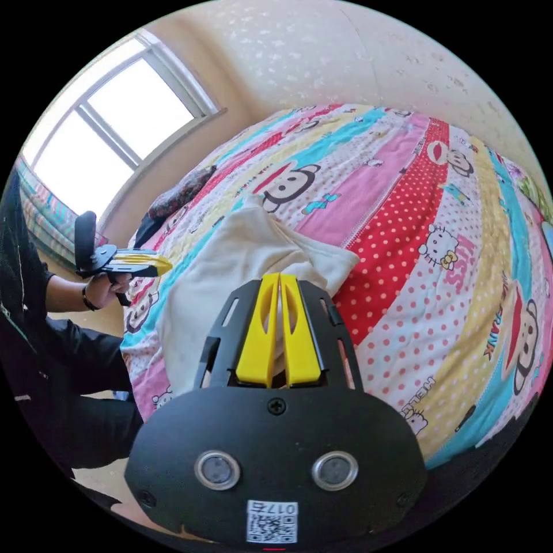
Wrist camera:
Measured from the camera, the point at (140, 324) is 31.4 centimetres away.
Between the point at (162, 232) and the point at (345, 215), the one that lies farther from the camera is the point at (162, 232).
The camera's distance to the point at (357, 281) comes out to 17.8 centimetres.
The camera's distance to the point at (359, 279) comes out to 17.8 centimetres.
The photo places the point at (186, 182) at a depth of 53.4 centimetres.
In camera coordinates, the point at (351, 212) has a depth of 22.1 centimetres.
